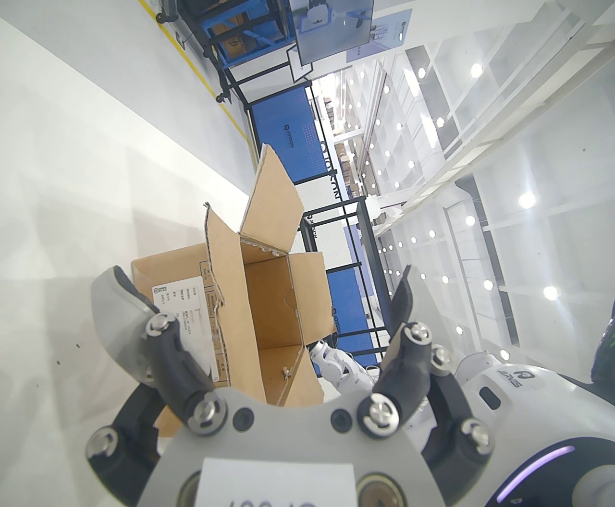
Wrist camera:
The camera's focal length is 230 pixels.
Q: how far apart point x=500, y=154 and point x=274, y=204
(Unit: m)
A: 5.34
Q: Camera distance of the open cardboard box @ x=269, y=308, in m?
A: 0.58
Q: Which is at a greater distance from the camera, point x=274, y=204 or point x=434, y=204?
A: point x=434, y=204
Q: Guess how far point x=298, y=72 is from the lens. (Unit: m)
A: 3.06
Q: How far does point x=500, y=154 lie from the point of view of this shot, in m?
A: 3.82
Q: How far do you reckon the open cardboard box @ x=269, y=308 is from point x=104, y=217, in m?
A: 0.39
